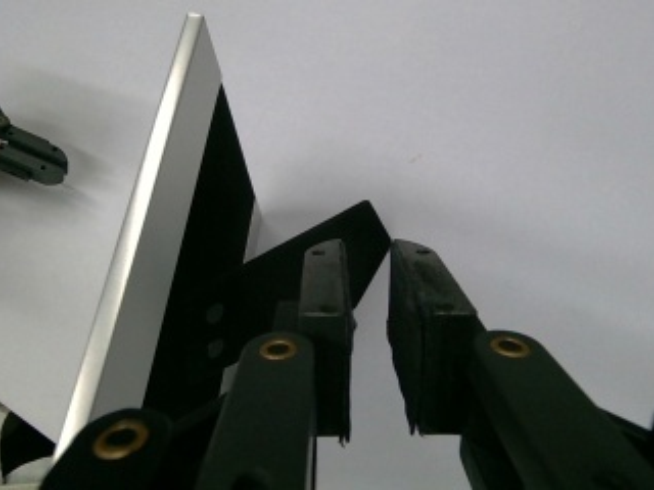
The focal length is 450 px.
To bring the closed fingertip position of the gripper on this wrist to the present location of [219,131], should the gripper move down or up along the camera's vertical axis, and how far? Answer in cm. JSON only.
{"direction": "up", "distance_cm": 5.3}

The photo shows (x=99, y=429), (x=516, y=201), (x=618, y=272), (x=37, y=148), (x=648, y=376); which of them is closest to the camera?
(x=99, y=429)

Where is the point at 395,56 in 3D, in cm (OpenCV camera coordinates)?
(5.0, -13.8, 32.4)

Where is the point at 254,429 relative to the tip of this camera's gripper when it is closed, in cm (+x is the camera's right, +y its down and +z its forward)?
(-1.8, 1.6, -5.9)

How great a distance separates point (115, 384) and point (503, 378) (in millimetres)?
98

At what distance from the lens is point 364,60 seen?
1.080 feet

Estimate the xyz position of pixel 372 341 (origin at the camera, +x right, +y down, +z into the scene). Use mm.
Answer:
(26, 54, 249)

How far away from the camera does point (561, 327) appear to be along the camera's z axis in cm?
23.0

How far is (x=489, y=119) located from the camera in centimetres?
28.7

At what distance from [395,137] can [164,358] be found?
0.699ft

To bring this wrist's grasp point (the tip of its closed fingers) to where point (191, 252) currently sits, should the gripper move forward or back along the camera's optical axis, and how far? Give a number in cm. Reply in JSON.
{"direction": "forward", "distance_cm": 4.9}

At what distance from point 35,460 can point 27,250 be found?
164mm

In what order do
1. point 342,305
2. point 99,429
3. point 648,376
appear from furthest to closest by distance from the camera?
point 648,376, point 342,305, point 99,429

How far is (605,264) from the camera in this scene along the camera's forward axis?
0.779 ft

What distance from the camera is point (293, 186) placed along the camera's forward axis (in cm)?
30.1

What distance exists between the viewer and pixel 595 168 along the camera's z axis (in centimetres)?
25.9

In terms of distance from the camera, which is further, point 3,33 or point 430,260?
point 3,33

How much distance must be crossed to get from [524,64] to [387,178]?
124 mm

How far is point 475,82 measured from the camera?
11.84 inches

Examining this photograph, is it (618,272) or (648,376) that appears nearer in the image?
(648,376)

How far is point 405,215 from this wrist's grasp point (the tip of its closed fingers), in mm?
168

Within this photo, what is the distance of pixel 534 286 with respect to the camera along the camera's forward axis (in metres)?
0.24

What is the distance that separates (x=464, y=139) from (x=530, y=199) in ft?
0.19

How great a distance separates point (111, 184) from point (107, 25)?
0.594 feet

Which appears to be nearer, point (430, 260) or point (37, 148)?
point (430, 260)

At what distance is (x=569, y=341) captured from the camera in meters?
0.23

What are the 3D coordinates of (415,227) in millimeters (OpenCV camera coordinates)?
(54, -11, 269)
